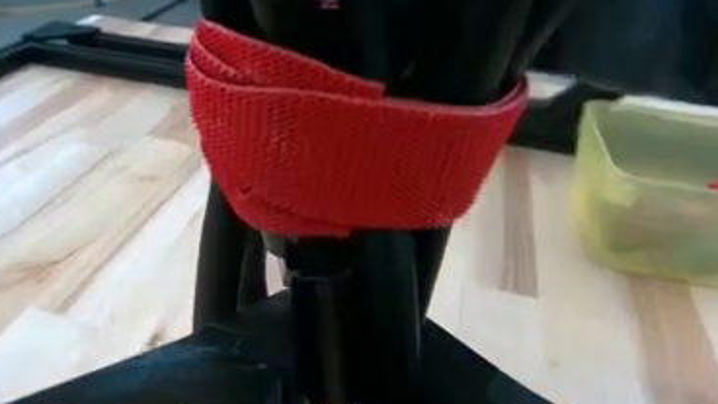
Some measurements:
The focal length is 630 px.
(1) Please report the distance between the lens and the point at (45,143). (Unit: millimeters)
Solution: 479 millimeters
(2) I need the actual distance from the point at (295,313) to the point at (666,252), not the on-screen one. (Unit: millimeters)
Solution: 391 millimeters
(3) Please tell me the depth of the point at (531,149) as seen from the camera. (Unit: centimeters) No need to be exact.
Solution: 58 centimeters
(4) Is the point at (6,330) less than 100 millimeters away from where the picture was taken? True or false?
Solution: false
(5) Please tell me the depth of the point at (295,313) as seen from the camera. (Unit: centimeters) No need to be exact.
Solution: 8 centimeters
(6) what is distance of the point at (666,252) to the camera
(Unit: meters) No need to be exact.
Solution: 0.42 meters
